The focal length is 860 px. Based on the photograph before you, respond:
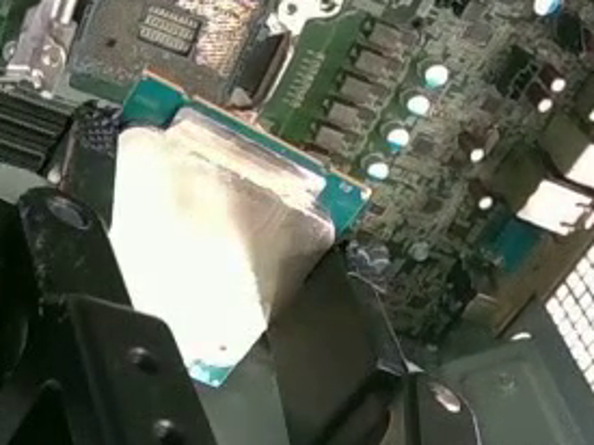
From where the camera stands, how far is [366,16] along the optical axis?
305 millimetres

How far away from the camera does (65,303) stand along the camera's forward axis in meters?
0.086

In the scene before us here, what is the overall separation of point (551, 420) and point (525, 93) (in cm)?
11.6

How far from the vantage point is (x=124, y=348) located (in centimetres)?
8.2

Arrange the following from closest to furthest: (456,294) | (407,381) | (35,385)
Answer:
(35,385)
(407,381)
(456,294)

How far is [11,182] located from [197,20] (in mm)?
190

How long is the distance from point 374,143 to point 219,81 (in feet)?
0.211

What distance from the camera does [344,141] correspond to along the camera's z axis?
32.9cm

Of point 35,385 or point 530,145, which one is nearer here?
point 35,385

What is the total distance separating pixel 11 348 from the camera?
0.316ft

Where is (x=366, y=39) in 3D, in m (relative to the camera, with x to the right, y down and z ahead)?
(0.023, -0.063, 0.308)

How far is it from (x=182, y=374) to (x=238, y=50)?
0.759ft

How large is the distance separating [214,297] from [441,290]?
0.240 metres

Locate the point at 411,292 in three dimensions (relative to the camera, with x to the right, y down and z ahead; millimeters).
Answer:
(47, 30, 372)

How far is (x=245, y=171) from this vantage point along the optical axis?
0.143m

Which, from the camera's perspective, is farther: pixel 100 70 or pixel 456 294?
pixel 456 294

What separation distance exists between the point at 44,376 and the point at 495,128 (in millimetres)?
272

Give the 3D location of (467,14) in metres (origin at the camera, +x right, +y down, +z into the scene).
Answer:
(0.053, -0.067, 0.291)

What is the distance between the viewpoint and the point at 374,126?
0.328 m

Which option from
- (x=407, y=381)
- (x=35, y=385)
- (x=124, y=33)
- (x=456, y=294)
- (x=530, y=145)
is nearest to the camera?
(x=35, y=385)

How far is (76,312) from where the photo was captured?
8.4cm

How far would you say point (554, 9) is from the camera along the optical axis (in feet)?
0.998

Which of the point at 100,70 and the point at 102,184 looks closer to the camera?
the point at 102,184
